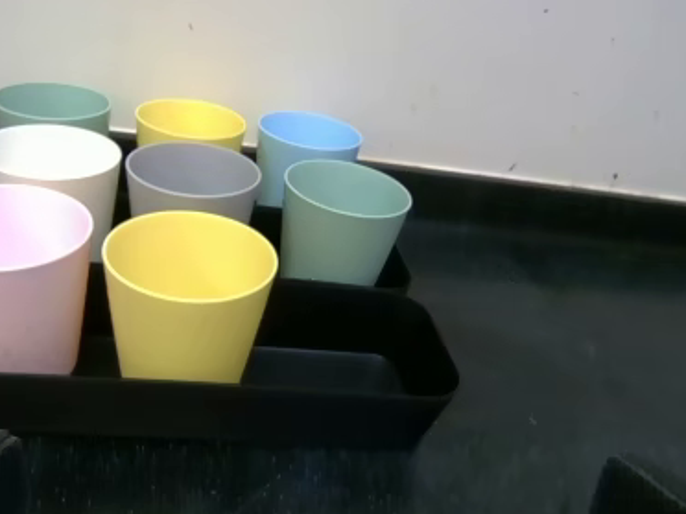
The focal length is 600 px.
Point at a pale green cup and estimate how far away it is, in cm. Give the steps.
Position in the image: (325, 242)
Edges: (285, 216), (399, 228)
Span in the image = √((399 - 285)² + (228 - 216)²) = 115 px
Real span ≈ 6.3 cm
Distance = focal length × real span / span in the image = 600 × 6.3 / 115 = 32.9 cm
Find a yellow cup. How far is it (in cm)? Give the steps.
Position in the image: (190, 264)
Edges: (183, 378), (192, 212)
Span in the image = √((192 - 183)² + (378 - 212)²) = 166 px
Real span ≈ 7.9 cm
Distance = focal length × real span / span in the image = 600 × 7.9 / 166 = 28.6 cm
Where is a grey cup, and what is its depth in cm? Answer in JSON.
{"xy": [187, 175], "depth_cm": 36.1}
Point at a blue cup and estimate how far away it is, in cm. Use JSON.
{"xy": [310, 131], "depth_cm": 44.5}
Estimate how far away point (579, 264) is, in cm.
51.2
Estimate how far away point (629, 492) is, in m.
0.087
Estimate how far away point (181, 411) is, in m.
0.270
